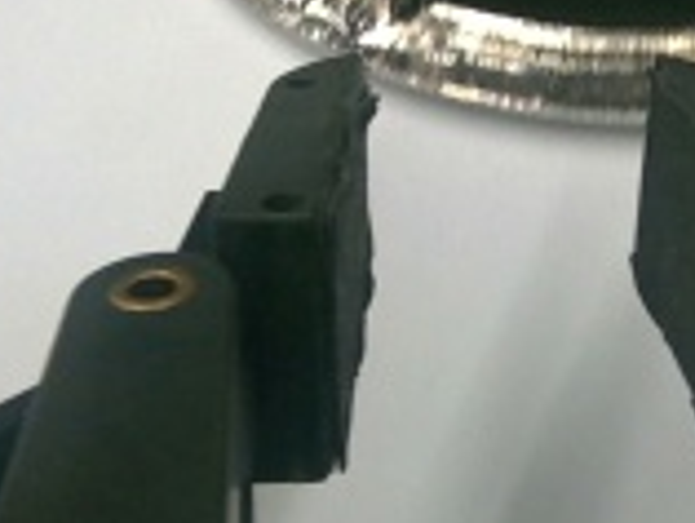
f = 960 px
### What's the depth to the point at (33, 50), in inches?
roughly 7.9 in

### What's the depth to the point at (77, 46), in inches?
roughly 7.8 in

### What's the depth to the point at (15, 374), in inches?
roughly 6.5 in

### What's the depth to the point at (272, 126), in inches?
roughly 3.7 in

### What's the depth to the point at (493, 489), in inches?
roughly 5.4 in

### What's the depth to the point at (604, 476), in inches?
roughly 5.2 in

